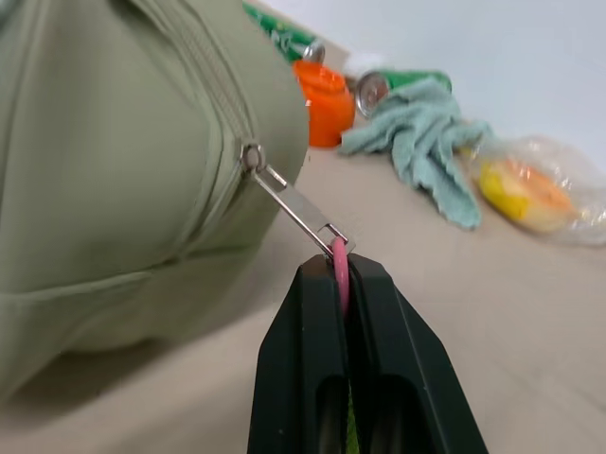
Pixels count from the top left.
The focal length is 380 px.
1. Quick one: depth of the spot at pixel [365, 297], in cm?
7.4
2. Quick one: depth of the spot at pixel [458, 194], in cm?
37.9
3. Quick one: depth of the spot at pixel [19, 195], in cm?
8.7
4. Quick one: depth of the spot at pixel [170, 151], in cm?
10.0
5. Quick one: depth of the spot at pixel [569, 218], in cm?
37.2
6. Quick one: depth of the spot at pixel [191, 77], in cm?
10.9
